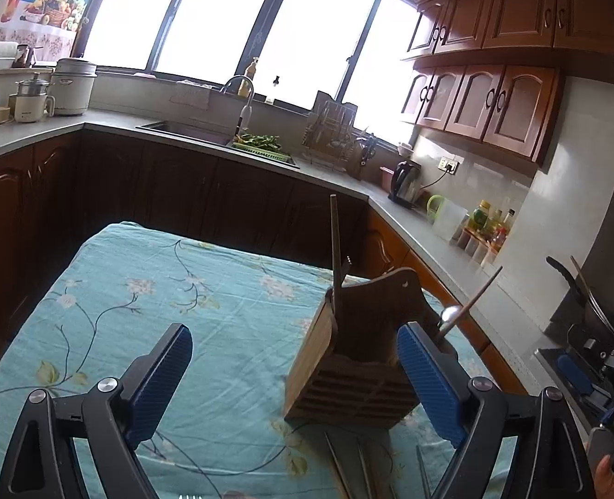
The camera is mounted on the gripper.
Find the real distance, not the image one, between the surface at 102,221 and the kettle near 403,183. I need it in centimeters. Around 162.6 cm
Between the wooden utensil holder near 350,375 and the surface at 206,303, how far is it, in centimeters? Around 24.5 cm
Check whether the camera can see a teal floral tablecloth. Yep
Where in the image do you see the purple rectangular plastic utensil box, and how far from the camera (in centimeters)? No purple rectangular plastic utensil box in view
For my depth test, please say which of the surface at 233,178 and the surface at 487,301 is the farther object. The surface at 233,178
